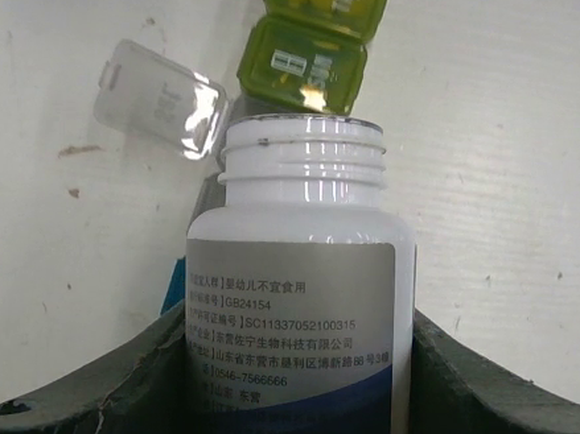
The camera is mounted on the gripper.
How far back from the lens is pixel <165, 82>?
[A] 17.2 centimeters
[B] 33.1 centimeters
[A] 17.2 centimeters
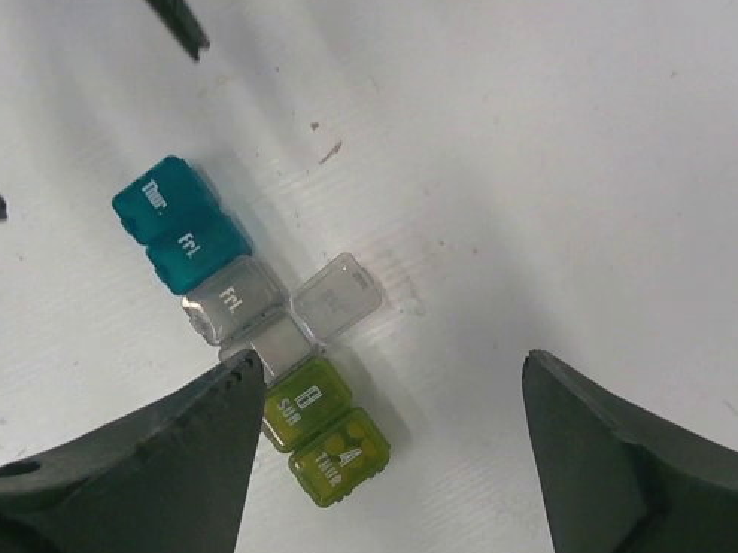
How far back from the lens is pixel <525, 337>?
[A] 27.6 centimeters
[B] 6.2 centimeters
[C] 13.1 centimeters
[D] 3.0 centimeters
[A] 27.6 centimeters
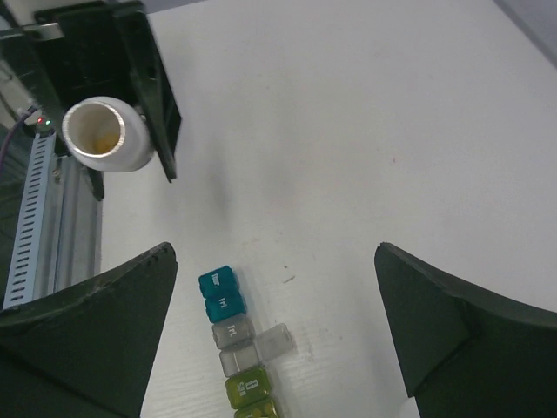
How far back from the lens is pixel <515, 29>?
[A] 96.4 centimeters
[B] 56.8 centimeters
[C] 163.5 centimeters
[B] 56.8 centimeters
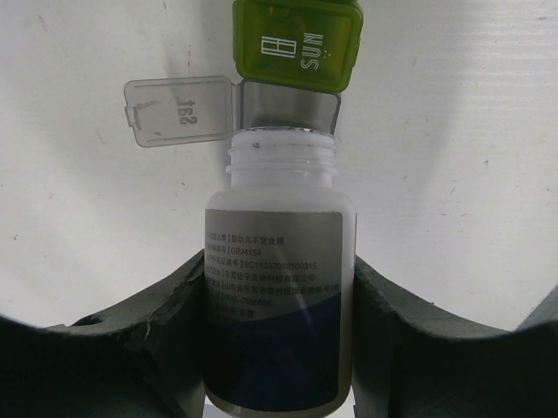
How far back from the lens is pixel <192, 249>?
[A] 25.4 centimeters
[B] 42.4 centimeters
[A] 25.4 centimeters
